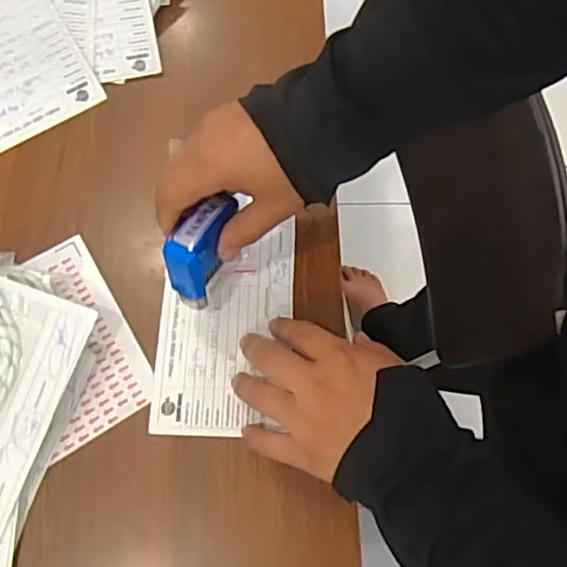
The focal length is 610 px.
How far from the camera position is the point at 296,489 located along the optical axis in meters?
0.427

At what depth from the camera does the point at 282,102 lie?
354mm

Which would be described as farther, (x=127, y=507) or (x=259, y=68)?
(x=259, y=68)

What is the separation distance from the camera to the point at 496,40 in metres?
0.297

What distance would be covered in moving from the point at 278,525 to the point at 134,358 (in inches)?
6.07

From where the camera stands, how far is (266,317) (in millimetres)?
464

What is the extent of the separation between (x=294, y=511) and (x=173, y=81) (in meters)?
0.366

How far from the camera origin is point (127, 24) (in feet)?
1.720

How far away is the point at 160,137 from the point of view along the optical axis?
0.520 meters

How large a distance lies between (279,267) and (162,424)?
14.3 cm

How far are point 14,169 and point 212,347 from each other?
0.225 meters

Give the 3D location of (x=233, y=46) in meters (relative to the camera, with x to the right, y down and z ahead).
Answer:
(-0.047, -0.224, 0.554)

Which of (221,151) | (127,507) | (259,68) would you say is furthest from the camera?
(259,68)

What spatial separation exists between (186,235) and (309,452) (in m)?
0.156

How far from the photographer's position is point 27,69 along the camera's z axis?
1.663 ft

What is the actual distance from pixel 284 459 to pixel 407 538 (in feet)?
0.296

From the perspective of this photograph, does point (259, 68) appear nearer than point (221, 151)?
No

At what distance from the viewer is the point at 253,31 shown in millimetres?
562

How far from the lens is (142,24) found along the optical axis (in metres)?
0.527

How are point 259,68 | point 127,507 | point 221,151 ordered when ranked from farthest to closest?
point 259,68
point 127,507
point 221,151

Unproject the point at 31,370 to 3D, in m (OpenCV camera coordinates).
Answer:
(-0.168, 0.055, 0.417)

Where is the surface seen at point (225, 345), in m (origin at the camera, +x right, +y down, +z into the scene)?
(-0.043, 0.043, 0.458)
